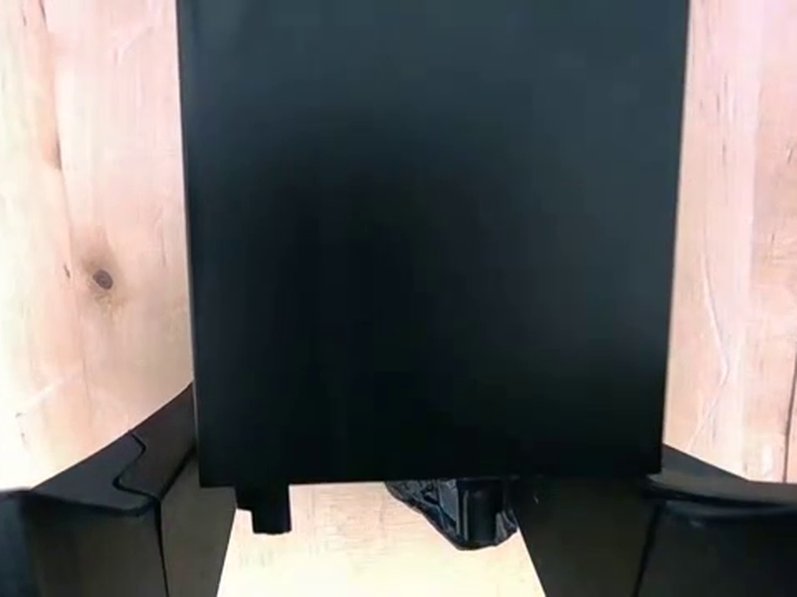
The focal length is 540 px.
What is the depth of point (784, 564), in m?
0.04
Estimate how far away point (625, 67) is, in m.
0.06
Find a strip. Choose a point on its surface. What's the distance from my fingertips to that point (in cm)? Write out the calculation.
Where the fingertips would meet: pixel (375, 397), depth ≈ 11.0 cm
Strip: pixel (435, 232), depth ≈ 6.3 cm
Forward = object depth - fingertip depth = 6.3 - 11.0 = -4.7 cm
Right of the fingertips ≈ 0.3 cm
Down from the fingertips ≈ -2.7 cm
Straight-line distance = √(forward² + right² + down²) = √((-4.7)² + 0.3² + (-2.7)²) = 5.4 cm
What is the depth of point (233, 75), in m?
0.06
